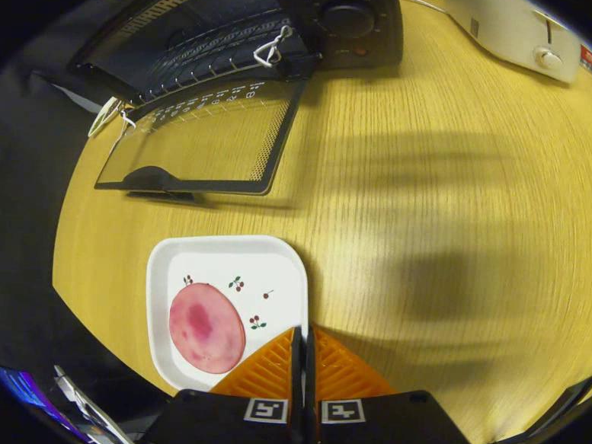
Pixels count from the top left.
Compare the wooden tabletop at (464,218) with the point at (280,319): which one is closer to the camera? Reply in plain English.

Of the point at (280,319) and the wooden tabletop at (464,218), the one nearer the lens is the wooden tabletop at (464,218).

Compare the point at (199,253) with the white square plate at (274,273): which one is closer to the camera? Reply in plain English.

Of the white square plate at (274,273) and the point at (199,253), the one nearer the lens is the white square plate at (274,273).

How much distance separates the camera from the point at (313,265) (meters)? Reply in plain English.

The camera is separated from the point at (313,265) by 0.163 meters.

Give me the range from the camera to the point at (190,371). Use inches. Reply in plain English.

Looking through the camera, the point at (190,371) is about 6.7 inches away.

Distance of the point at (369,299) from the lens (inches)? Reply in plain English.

In camera coordinates, the point at (369,299) has a depth of 5.7 inches.

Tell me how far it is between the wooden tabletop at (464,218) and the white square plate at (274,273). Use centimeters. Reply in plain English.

The estimated distance from the white square plate at (274,273) to the wooden tabletop at (464,218) is 13.2 centimeters.

